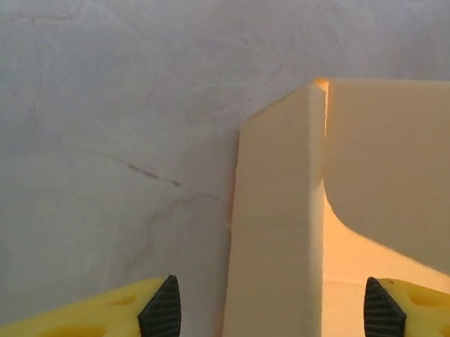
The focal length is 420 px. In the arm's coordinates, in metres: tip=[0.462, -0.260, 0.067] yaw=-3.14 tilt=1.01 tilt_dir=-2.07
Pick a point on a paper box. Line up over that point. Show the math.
Paper box: at (367, 148)
Spot straight below the gripper: (183, 304)
Offset right in the picture ≈ 0.016 m
Offset up in the picture ≈ 0.035 m
Picture right, in the arm's axes = (cos(yaw), sin(yaw)) = (cos(-3.14), sin(-3.14)) = (-1.000, -0.002)
Picture up, in the arm's axes = (-sin(yaw), cos(yaw)) = (0.002, -1.000)
Move = offset right × picture right + offset up × picture up = 0.016 × (-1.000, -0.002) + 0.035 × (0.002, -1.000) = (-0.016, -0.035) m
New position = tip + move = (0.462, -0.260) + (-0.016, -0.035) = (0.446, -0.295) m
Distance to move = √((-0.016)² + (-0.035)²) = 0.038 m
Already lined up (within 0.02 m)? 0.038 ≥ 0.02, so no
